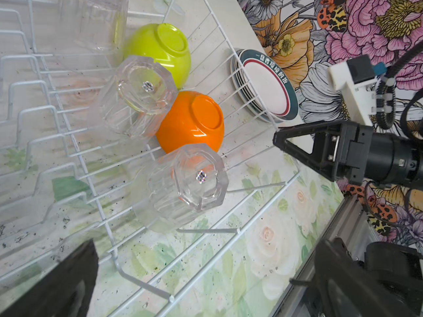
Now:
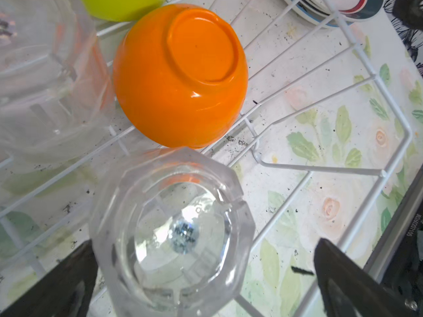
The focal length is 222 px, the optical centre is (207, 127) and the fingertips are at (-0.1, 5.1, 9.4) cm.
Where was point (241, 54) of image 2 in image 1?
[222, 119]
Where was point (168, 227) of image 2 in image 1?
[196, 172]
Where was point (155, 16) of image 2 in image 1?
[185, 94]
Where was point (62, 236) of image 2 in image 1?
[105, 204]
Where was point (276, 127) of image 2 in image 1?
[236, 172]
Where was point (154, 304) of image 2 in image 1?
[192, 195]
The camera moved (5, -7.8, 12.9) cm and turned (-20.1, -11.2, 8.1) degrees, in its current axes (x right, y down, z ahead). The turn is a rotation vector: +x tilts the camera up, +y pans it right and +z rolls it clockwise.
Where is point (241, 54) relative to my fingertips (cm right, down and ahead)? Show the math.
Same point in image 1: (222, 119)
Lens distortion: small, but non-square pixels can throw off triangulation
Depth by eye ≈ 16.8 cm
Right of the camera ≈ 2.6 cm
Down from the camera ≈ -5.2 cm
From the fingertips = (right, down, depth) − fingertips = (2.6, -5.2, 16.8) − (-0.1, 5.1, 9.4) = (2.7, -10.3, 7.4) cm
Between the fingers? no
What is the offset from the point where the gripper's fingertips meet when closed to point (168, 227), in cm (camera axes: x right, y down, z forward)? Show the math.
Same point in image 1: (196, 172)
Lens distortion: small
Corrected for the turn = (196, 172) rotated by (20.1, 11.2, -8.1) degrees = (241, 91)
Parallax in y = 91 − 227 = -136 px
Pixels from centre = 91 − 127 = -36 px
Depth = (focal length × move down − pixels from centre × move ahead) / parallax = (222 × (-7.8) − (-36) × 12.9) / (-136) = (-1731.6 − (-464.4)) / (-136) = -1267.2 / (-136) = 9.3 cm
Right of the camera ≈ -1.6 cm
Down from the camera ≈ 3.9 cm
From the fingertips = (right, down, depth) − fingertips = (-1.6, 3.9, 9.3) − (-0.1, 5.1, 9.4) = (-1.5, -1.2, -0.1) cm
Between the fingers? maybe
